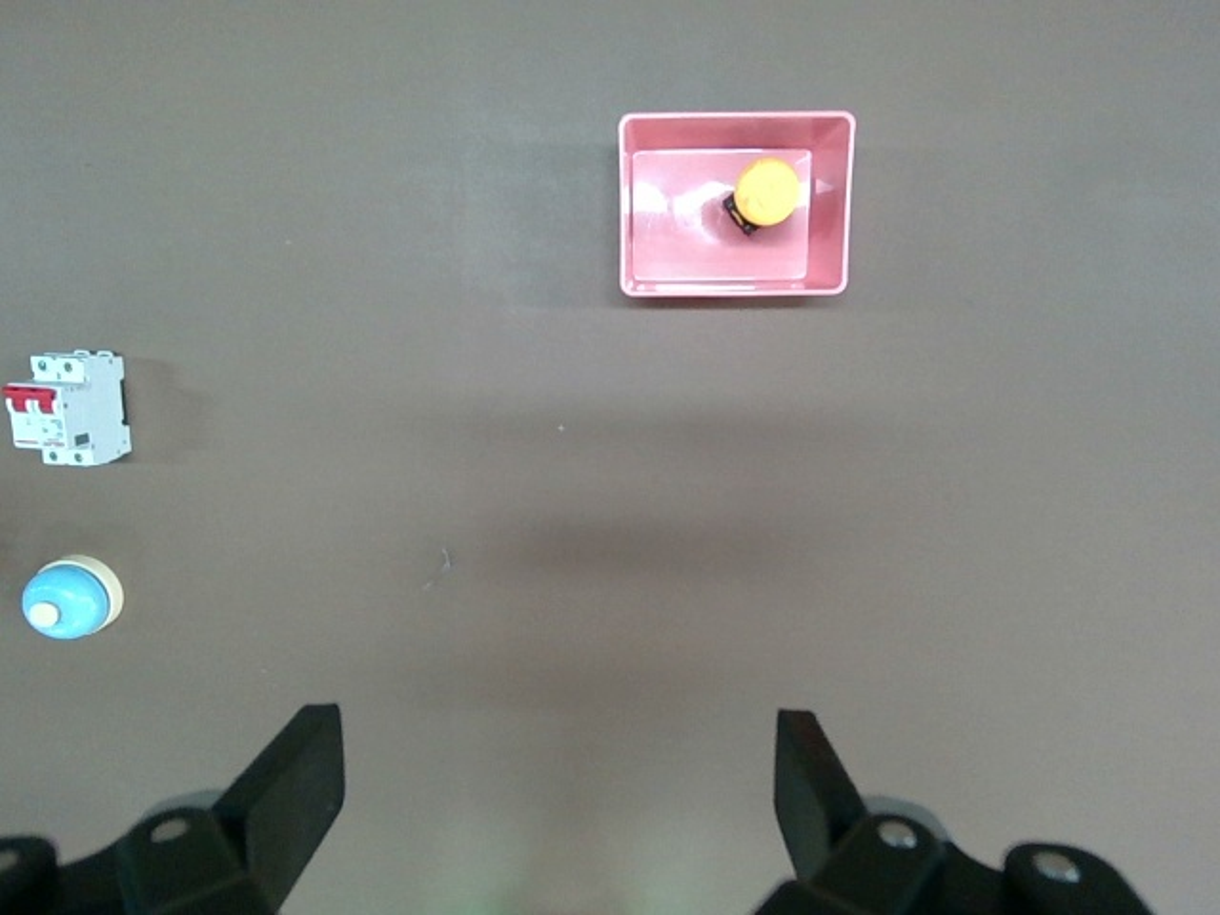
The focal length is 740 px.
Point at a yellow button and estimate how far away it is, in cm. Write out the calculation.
Location: (769, 185)
Edges: (743, 215), (792, 167)
Size in the image = sqrt((792 - 743)**2 + (215 - 167)**2) = 69 px
Physical size ~ 4.0 cm
Distance from the camera = focal length * physical size / size in the image = 740 * 4.0 / 69 = 42.9 cm
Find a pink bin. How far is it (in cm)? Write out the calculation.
Location: (679, 161)
Edges: (737, 113), (737, 294)
Size in the image = 294 - 113 = 181 px
Physical size ~ 12.4 cm
Distance from the camera = focal length * physical size / size in the image = 740 * 12.4 / 181 = 50.7 cm
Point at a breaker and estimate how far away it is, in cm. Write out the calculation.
Location: (65, 410)
Edges: (60, 353), (72, 465)
Size in the image = sqrt((72 - 60)**2 + (465 - 353)**2) = 113 px
Physical size ~ 7.8 cm
Distance from the camera = focal length * physical size / size in the image = 740 * 7.8 / 113 = 51.1 cm
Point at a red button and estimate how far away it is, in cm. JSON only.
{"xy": [20, 395], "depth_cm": 48.3}
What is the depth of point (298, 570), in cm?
58.6
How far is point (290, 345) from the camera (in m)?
0.55
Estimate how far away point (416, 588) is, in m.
0.59
